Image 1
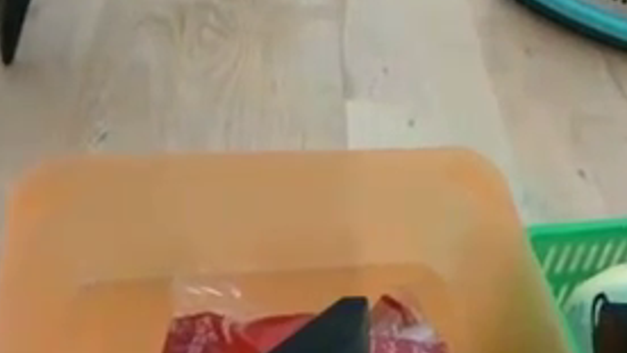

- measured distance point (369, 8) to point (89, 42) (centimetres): 18
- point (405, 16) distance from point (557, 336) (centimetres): 29
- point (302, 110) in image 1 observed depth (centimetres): 41
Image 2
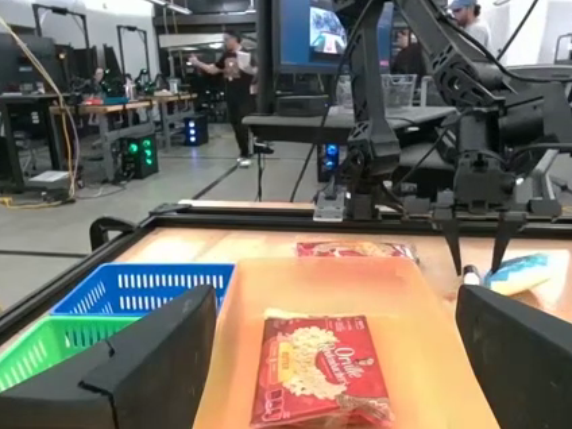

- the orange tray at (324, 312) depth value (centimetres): 48
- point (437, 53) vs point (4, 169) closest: point (437, 53)
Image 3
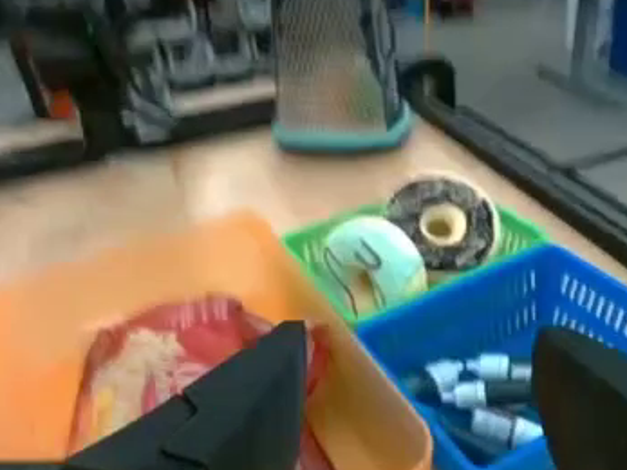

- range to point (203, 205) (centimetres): 59
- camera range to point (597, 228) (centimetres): 45
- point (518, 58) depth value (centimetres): 351
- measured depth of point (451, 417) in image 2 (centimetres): 32
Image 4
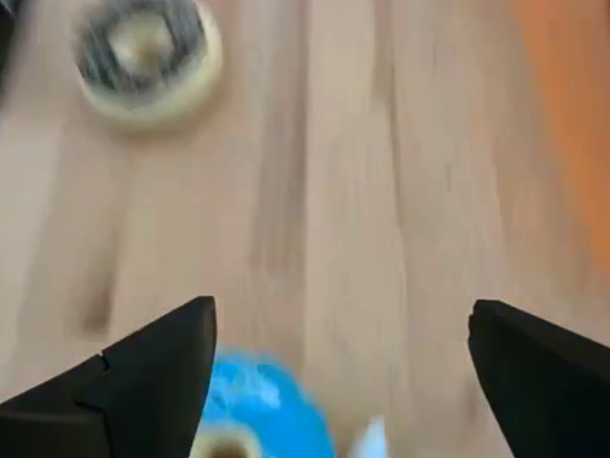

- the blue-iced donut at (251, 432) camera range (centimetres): 17
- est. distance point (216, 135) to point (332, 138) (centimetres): 6
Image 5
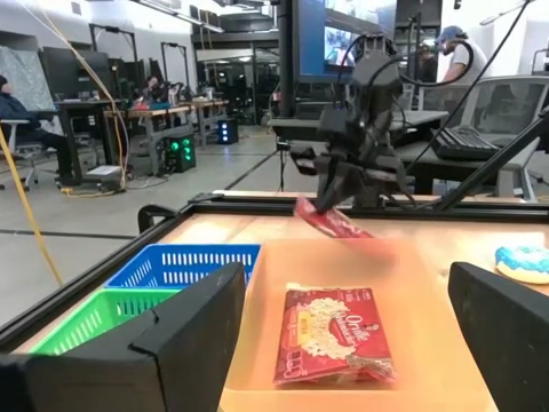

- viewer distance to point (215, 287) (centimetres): 9
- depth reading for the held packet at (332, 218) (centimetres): 53
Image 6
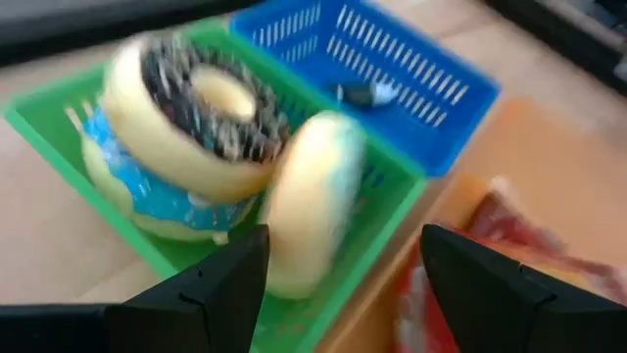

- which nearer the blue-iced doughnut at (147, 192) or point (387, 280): blue-iced doughnut at (147, 192)
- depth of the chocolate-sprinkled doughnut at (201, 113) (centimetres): 12
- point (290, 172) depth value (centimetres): 11
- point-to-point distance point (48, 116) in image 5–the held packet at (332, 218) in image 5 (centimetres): 434
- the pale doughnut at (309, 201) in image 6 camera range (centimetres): 11
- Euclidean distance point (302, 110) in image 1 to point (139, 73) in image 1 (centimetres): 9
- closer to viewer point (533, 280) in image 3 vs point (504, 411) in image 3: point (504, 411) in image 3
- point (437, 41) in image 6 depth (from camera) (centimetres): 35
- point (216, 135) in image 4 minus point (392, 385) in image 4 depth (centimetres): 5
